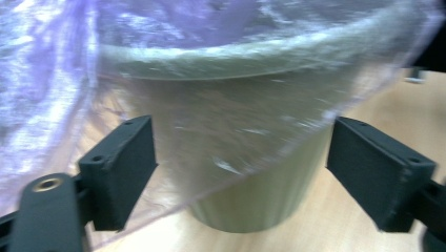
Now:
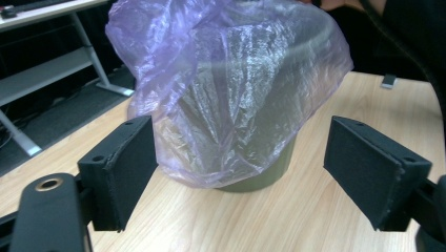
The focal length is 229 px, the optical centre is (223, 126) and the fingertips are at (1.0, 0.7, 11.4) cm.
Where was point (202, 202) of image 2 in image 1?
[192, 244]
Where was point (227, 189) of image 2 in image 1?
[226, 226]
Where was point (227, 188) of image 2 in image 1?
[226, 224]
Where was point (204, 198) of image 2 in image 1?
[195, 239]
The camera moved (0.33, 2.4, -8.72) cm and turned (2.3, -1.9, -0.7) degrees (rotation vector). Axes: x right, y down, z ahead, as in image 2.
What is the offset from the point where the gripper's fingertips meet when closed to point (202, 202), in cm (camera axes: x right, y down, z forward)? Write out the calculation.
In image 1: (192, 244)
Lens distortion: small
Corrected for the turn = (192, 244) rotated by (-2.3, 1.9, 0.7) degrees = (198, 255)
Shift in y = 255 - 202 = 53 px
Pixels from centre = 255 - 126 = 129 px
Depth = (focal length · move down - pixels from centre · move ahead) / shift = (229 · 2.4 - 129 · (-8.72)) / 53 = (549.6 - (-1124.88)) / 53 = 1674.48 / 53 = 31.6 cm
Right of the camera = (x - centre x) · depth / focal length = (202 - 223) · 31.6 / 229 = -2.9 cm
Down from the camera = (y - centre y) · depth / focal length = (202 - 126) · 31.6 / 229 = 10.5 cm
From the fingertips = (right, down, depth) - fingertips = (-2.9, 10.5, 31.6) - (1.0, 0.7, 11.4) = (-3.9, 9.8, 20.2) cm
Between the fingers? no
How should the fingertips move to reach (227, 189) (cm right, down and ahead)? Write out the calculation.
In image 1: (226, 226)
Lens distortion: small
Corrected for the turn = (226, 226) rotated by (-2.3, 1.9, 0.7) degrees = (232, 237)
Shift in y = 237 - 189 = 48 px
Pixels from centre = 237 - 126 = 111 px
Depth = (focal length · move down - pixels from centre · move ahead) / shift = (229 · 2.4 - 111 · (-8.72)) / 48 = (549.6 - (-967.92)) / 48 = 1517.52 / 48 = 31.6 cm
Right of the camera ≈ 0.7 cm
Down from the camera ≈ 8.8 cm
From the fingertips = (right, down, depth) - fingertips = (0.7, 8.8, 31.6) - (1.0, 0.7, 11.4) = (-0.3, 8.1, 20.2) cm
Between the fingers? no
